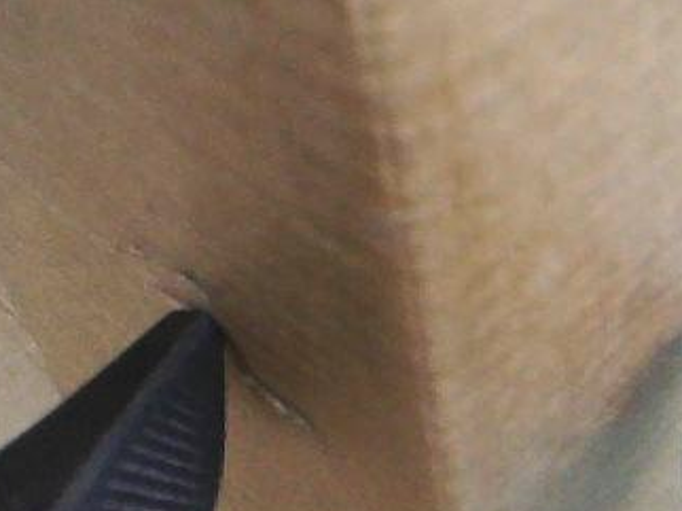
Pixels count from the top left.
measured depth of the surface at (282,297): 10.5cm
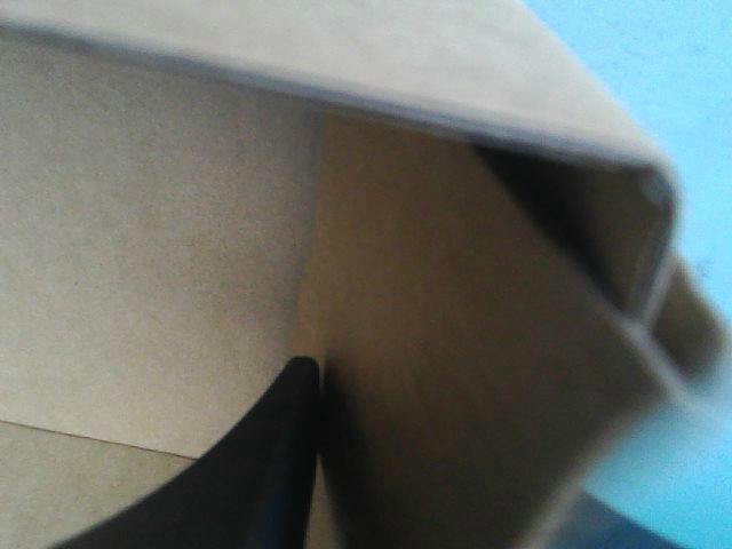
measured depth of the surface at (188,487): 7.1cm
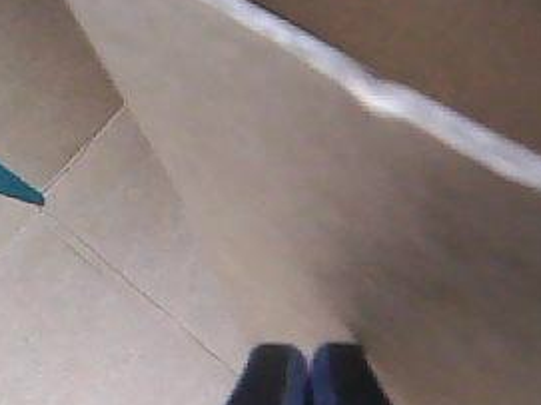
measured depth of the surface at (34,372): 31.5cm
